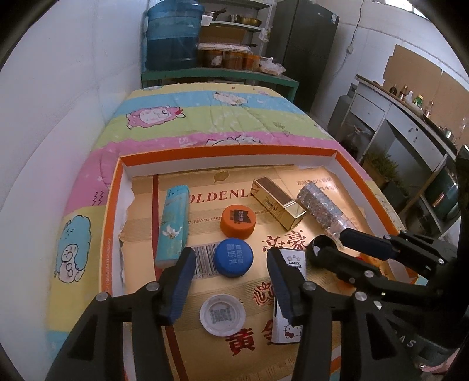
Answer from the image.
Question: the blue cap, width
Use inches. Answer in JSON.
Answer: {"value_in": 1.1}

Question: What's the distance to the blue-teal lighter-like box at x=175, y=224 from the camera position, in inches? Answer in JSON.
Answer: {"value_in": 5.4}

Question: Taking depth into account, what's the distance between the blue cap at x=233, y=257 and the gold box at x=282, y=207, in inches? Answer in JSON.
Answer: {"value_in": 2.6}

